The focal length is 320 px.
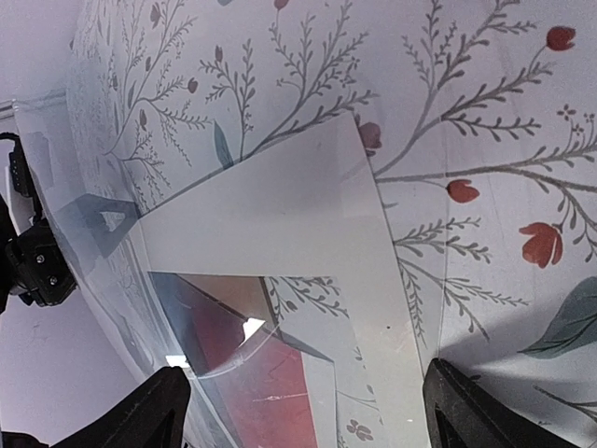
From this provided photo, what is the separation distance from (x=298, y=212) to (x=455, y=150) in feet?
0.198

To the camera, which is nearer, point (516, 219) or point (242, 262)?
point (516, 219)

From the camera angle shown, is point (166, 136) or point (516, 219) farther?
point (166, 136)

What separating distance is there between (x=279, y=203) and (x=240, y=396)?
19.0 centimetres

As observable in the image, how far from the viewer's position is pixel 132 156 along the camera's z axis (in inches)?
9.14

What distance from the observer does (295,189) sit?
113mm

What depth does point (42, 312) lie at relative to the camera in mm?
477

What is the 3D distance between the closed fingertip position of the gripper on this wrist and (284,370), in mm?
75

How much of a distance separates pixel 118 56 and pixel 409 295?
0.265 metres

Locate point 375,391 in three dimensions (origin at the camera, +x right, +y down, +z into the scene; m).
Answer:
(0.031, 0.071, 0.118)

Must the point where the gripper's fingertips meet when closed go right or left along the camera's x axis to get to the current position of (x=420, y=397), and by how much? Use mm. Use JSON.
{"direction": "right", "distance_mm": 44}

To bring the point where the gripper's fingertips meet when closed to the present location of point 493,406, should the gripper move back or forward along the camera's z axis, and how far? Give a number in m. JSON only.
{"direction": "back", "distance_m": 0.033}

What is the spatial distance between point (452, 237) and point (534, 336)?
0.122ft

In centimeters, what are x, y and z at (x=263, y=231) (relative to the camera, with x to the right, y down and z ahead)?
(-1.5, 0.4, 13.3)

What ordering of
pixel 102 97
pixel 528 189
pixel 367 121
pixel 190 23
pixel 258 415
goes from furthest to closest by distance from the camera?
pixel 102 97 > pixel 258 415 > pixel 190 23 > pixel 367 121 > pixel 528 189

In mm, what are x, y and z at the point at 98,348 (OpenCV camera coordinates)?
(-430, 269, 548)

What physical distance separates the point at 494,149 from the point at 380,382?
0.097 meters

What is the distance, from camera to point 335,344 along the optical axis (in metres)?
0.126

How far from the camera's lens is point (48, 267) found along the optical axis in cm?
20.1

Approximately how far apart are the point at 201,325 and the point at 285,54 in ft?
0.673

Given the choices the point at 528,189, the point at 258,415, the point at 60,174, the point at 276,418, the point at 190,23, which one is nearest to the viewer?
the point at 528,189

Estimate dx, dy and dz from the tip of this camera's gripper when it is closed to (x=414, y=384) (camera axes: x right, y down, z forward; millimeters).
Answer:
(41, 7, 8)

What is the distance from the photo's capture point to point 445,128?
0.070 m

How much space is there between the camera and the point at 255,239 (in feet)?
0.454

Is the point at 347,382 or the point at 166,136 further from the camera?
the point at 166,136

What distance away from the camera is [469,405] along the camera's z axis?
66mm

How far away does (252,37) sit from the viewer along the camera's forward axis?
103mm
